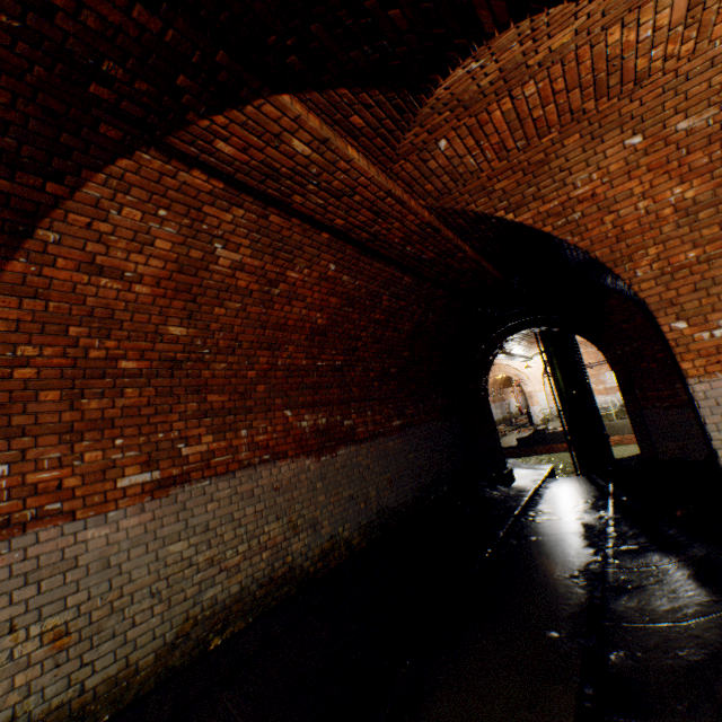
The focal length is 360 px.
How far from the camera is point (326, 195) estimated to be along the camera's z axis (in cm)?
342

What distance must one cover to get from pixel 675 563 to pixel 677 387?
16.7ft

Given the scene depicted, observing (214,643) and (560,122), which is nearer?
(560,122)

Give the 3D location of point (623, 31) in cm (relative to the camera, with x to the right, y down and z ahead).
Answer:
(182, -230, 251)

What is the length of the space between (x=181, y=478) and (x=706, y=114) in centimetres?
610

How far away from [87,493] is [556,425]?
2334 centimetres

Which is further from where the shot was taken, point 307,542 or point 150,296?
point 307,542

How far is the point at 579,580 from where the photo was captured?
15.9 feet

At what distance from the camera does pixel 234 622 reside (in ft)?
12.7

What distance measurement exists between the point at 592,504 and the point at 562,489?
1.69 m

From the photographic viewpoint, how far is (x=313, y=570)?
4.89m

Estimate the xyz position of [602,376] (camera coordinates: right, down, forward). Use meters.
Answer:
(14.17, 0.89, 21.14)

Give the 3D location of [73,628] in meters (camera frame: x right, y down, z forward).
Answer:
(-2.28, 2.13, 2.87)

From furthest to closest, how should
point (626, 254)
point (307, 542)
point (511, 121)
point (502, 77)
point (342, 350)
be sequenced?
point (342, 350) → point (307, 542) → point (626, 254) → point (511, 121) → point (502, 77)

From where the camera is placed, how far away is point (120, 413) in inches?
136

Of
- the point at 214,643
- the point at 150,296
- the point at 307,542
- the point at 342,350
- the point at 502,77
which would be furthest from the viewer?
the point at 342,350

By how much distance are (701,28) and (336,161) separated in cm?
280

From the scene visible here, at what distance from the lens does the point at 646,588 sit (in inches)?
161

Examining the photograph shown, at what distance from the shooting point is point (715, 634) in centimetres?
304

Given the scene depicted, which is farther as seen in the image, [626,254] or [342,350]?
[342,350]

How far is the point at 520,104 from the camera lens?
296cm

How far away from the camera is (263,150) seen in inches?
108

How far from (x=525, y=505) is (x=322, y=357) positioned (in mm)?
6168
